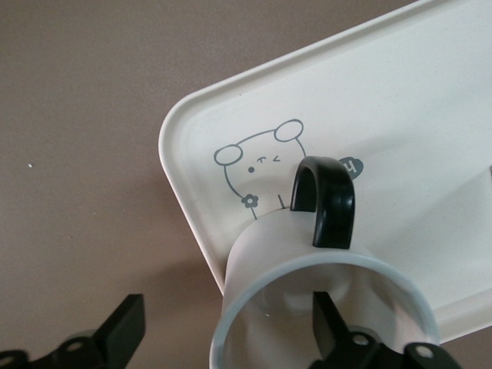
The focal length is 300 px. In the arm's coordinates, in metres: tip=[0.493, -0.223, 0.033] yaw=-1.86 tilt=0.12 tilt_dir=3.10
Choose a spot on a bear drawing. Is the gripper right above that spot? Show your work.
Bear drawing: pixel (257, 164)
Going straight down, the gripper lands at: (229, 300)
Gap right in the image ≈ 0.019 m
Gap up in the image ≈ 0.069 m
Image right, in the arm's axes = (cos(yaw), sin(yaw)) = (cos(-1.86), sin(-1.86)) = (-0.285, -0.958)
Image up, in the arm's axes = (-sin(yaw), cos(yaw)) = (0.958, -0.285)
Move = gap right × image right + gap up × image up = 0.019 × (-0.285, -0.958) + 0.069 × (0.958, -0.285) = (0.061, -0.038) m
New position = tip + move = (0.493, -0.223) + (0.061, -0.038) = (0.554, -0.261) m
Distance to move = √(0.061² + (-0.038)²) = 0.072 m
Lined up (within 0.02 m)? 0.072 ≥ 0.02, so no
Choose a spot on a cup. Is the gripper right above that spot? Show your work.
Cup: pixel (261, 262)
Going straight down, the gripper lands at: (229, 300)
Gap right in the image ≈ 0.016 m
Gap up in the image ≈ 0.037 m
Image right, in the arm's axes = (cos(yaw), sin(yaw)) = (cos(-1.86), sin(-1.86)) = (-0.285, -0.958)
Image up, in the arm's axes = (-sin(yaw), cos(yaw)) = (0.958, -0.285)
Move = gap right × image right + gap up × image up = 0.016 × (-0.285, -0.958) + 0.037 × (0.958, -0.285) = (0.031, -0.026) m
New position = tip + move = (0.493, -0.223) + (0.031, -0.026) = (0.524, -0.249) m
Distance to move = √(0.031² + (-0.026)²) = 0.040 m
Lined up (within 0.02 m)? 0.040 ≥ 0.02, so no
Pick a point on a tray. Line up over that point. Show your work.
Tray: pixel (400, 115)
Going straight down, the gripper lands at: (229, 300)
Gap right in the image ≈ 0.110 m
Gap up in the image ≈ 0.098 m
Image right, in the arm's axes = (cos(yaw), sin(yaw)) = (cos(-1.86), sin(-1.86)) = (-0.285, -0.958)
Image up, in the arm's axes = (-sin(yaw), cos(yaw)) = (0.958, -0.285)
Move = gap right × image right + gap up × image up = 0.110 × (-0.285, -0.958) + 0.098 × (0.958, -0.285) = (0.063, -0.133) m
New position = tip + move = (0.493, -0.223) + (0.063, -0.133) = (0.556, -0.356) m
Distance to move = √(0.063² + (-0.133)²) = 0.147 m
Lined up before moving (within 0.02 m)? 0.147 ≥ 0.02, so no
